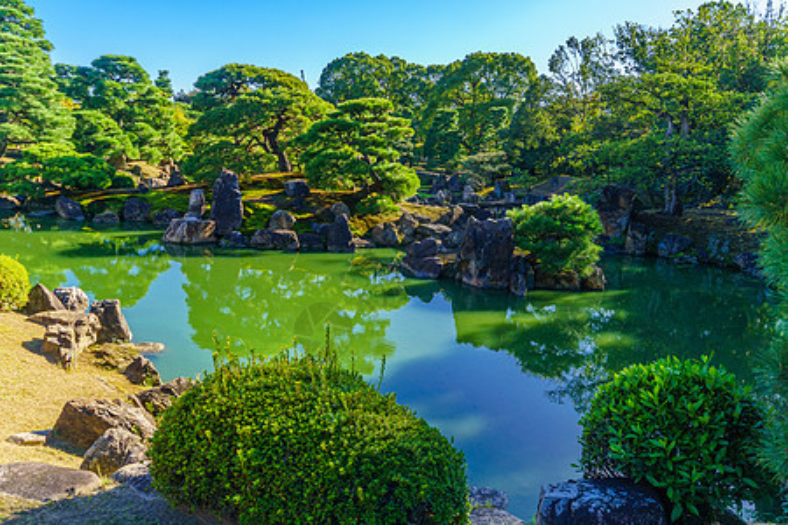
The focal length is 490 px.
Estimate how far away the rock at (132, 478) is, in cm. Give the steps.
Opposite edges: (111, 476), (151, 476)
Actual size ≈ 32.0 cm
Size in the image = 151 − 111 = 40 px
Distance from the camera = focal length × actual size ÷ size in the image = 490 × 32.0 ÷ 40 = 392.0 cm
